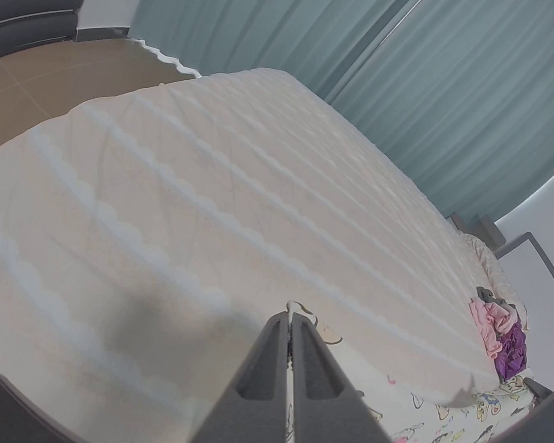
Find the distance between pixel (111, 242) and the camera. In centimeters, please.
14.0 centimeters, roughly.

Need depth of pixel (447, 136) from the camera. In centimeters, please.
About 108.5 centimeters from the camera.

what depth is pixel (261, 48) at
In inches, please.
45.0 inches from the camera.

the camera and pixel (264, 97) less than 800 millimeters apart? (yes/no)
yes

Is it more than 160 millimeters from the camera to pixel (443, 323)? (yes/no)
yes

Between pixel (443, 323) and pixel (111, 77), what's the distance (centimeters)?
I'd say 187.1 centimeters.

